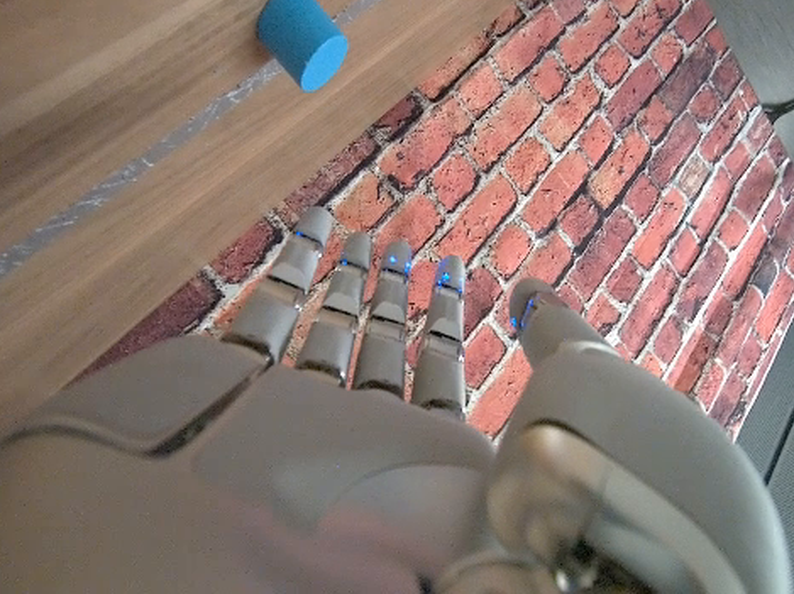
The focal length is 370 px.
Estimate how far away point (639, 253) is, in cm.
69.1
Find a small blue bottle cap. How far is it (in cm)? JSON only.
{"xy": [300, 34], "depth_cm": 20.8}
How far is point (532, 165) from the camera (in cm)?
63.3
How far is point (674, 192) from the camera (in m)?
0.745
